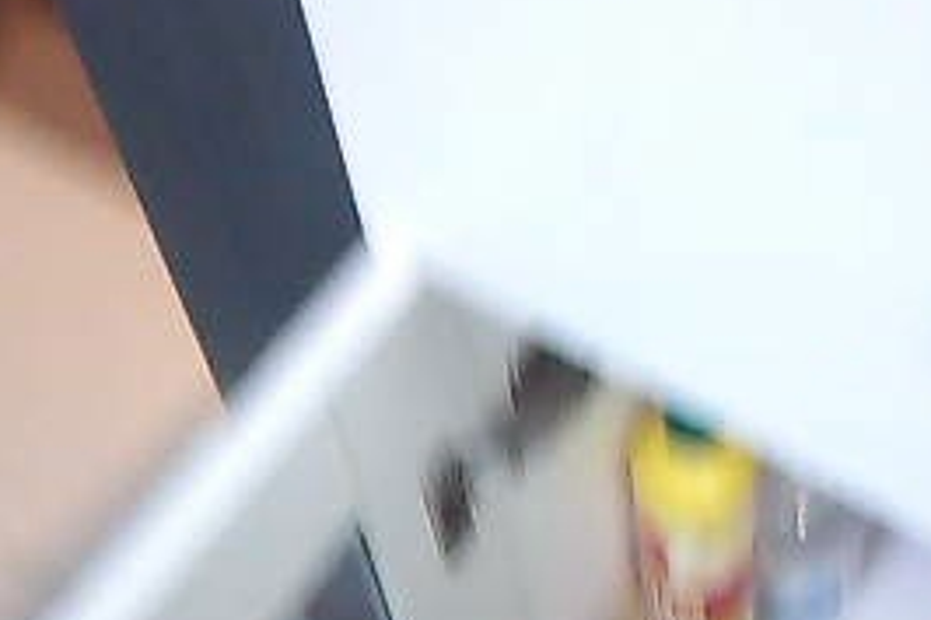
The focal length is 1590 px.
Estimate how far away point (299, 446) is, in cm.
51.7
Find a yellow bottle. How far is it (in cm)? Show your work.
Position in the image: (666, 537)
Endpoints: (635, 542), (754, 542)
Size in pixels = 754 − 635 = 119 px
Actual size ≈ 5.8 cm
Distance from the camera = focal length × actual size / size in pixels = 1590 × 5.8 / 119 = 77.5 cm
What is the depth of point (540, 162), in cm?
40.4
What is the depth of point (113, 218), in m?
1.903
